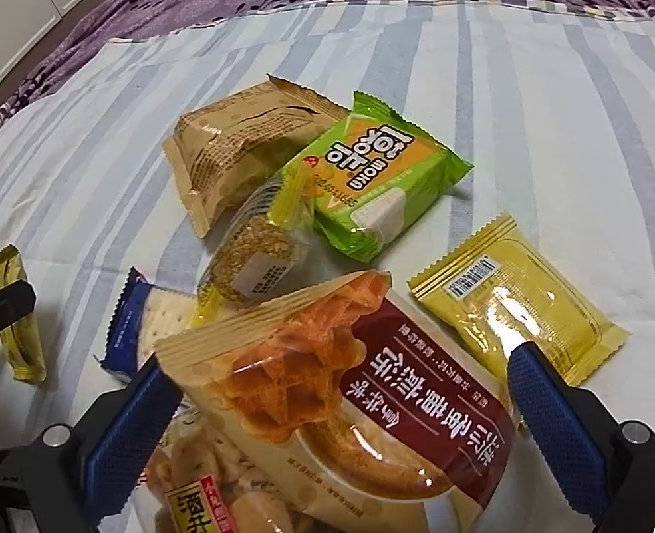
the flat yellow packet at [519, 305] vs the waffle bag at [361, 404] nearer camera: the waffle bag
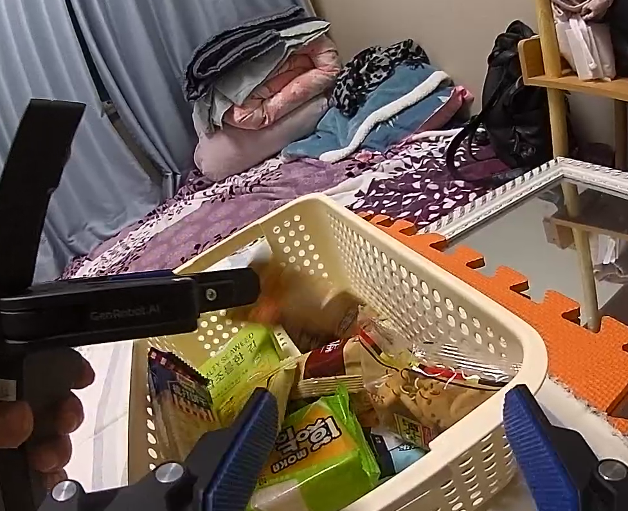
the spot at pixel [122, 210] vs the spot at pixel [355, 195] nearer camera: the spot at pixel [355, 195]
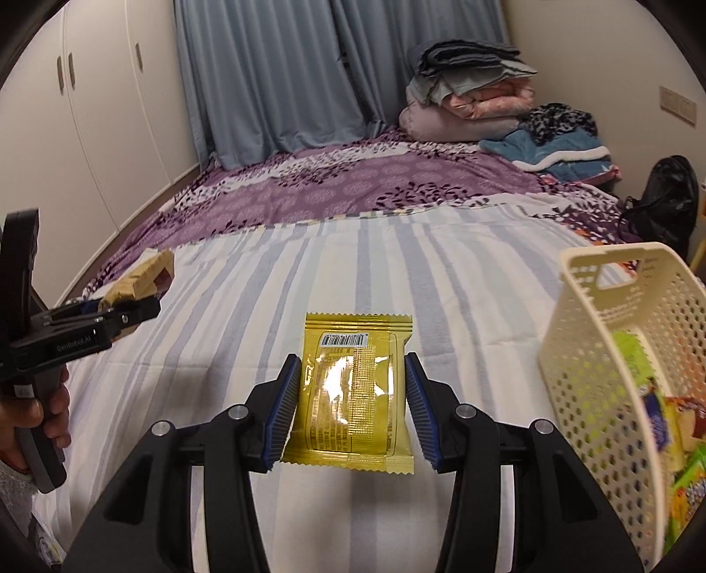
the spot at pixel [471, 328] vs the yellow snack packet at [355, 390] nearer camera: the yellow snack packet at [355, 390]
